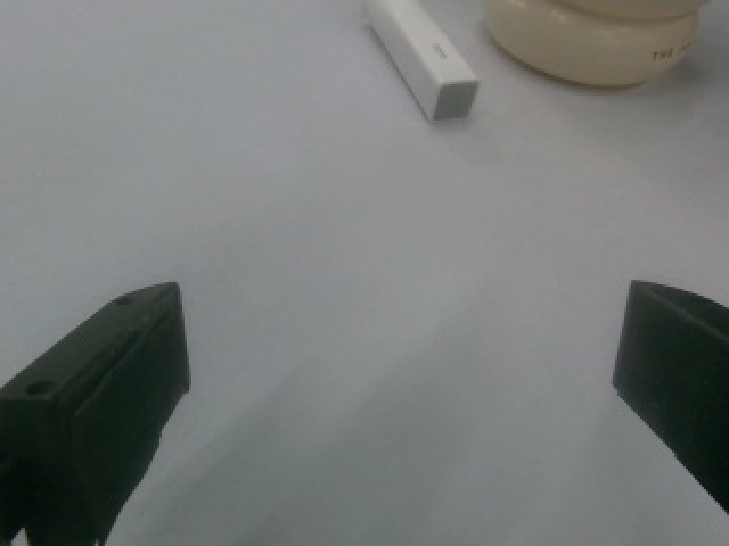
I wonder if the surface at x=536, y=92 is further away from the camera than the surface at x=197, y=451.
=> Yes
3.1 in: is the surface at x=272, y=303 farther than that from the camera?
=> Yes
What is the direct line distance between the surface at x=94, y=26 and the surface at x=140, y=203?
=> 5.0 in
